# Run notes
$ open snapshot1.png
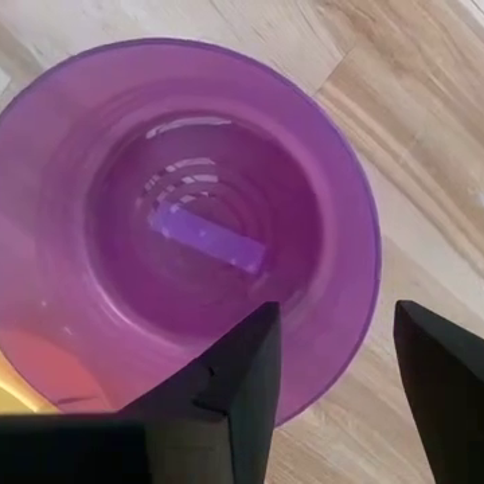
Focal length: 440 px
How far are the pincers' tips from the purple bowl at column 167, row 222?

91mm.

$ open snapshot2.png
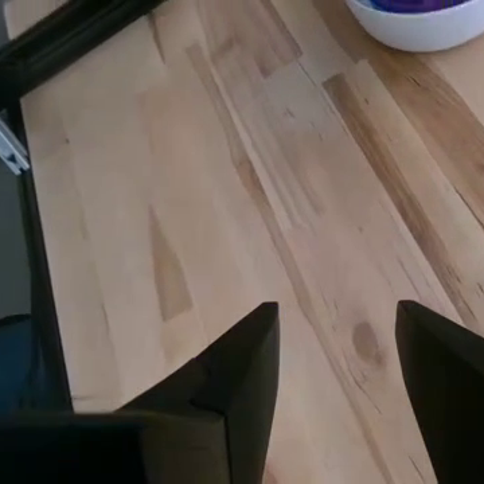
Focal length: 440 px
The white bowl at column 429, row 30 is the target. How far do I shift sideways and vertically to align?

Right 83mm, then up 93mm.

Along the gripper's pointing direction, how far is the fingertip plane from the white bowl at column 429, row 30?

268mm.

